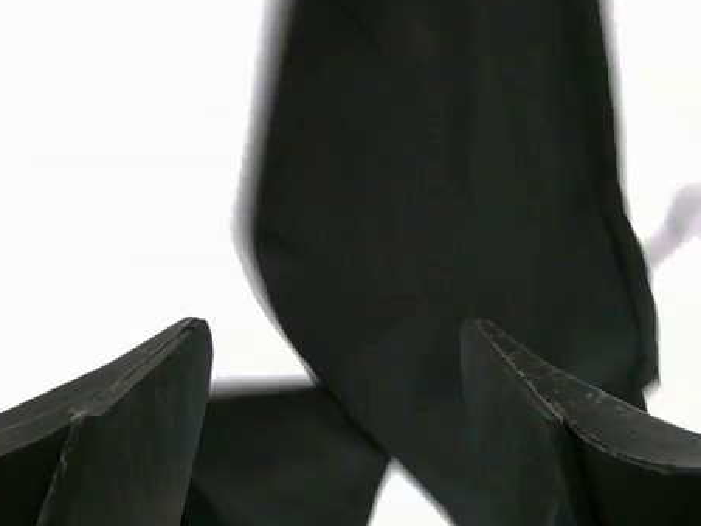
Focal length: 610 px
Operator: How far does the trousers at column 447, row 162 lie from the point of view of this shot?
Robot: Around 285 millimetres.
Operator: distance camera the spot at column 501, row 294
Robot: Around 321 millimetres.
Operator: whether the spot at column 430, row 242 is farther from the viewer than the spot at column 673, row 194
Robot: No.
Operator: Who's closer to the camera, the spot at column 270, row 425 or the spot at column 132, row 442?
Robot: The spot at column 132, row 442.
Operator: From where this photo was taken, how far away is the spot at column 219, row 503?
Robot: Around 260 millimetres.
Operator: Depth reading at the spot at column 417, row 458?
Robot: Around 319 millimetres.
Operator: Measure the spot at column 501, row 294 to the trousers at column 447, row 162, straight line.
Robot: Around 81 millimetres.
